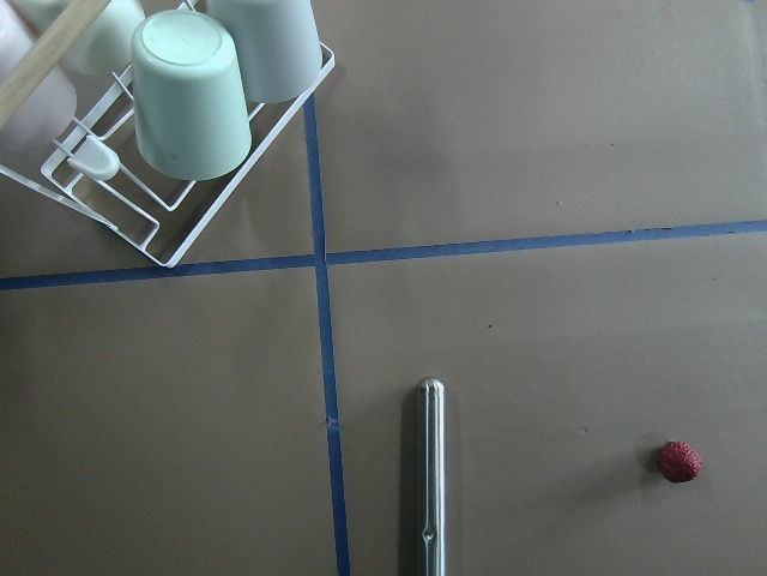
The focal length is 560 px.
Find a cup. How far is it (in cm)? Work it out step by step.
Pixel: (193, 129)
Edge pixels: (134, 103), (241, 86)
Apparent size = √((241 - 134)² + (103 - 86)²) = 108 px
Real size ≈ 6.4 cm
Distance from the camera = focal length · real size / apparent size = 560 · 6.4 / 108 = 33.2 cm
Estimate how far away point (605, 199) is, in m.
0.476
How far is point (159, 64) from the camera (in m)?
0.308
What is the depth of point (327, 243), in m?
0.463
